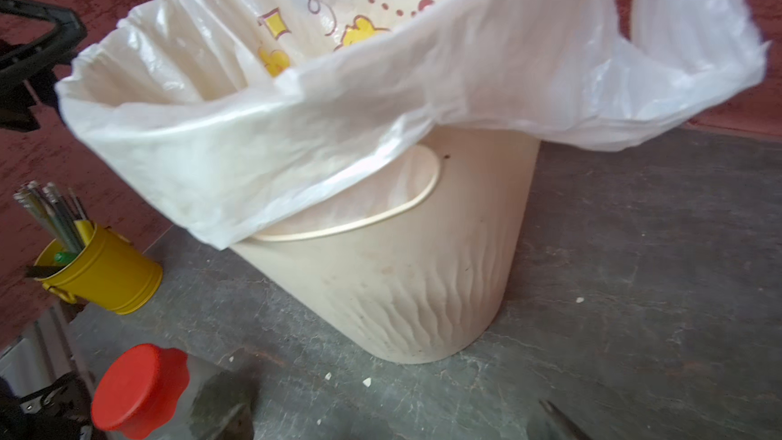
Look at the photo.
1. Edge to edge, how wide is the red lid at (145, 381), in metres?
0.069 metres
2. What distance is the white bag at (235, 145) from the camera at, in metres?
0.092 metres
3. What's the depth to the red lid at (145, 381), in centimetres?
24.8 centimetres
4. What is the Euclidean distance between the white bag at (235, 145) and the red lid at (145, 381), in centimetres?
25.4 centimetres
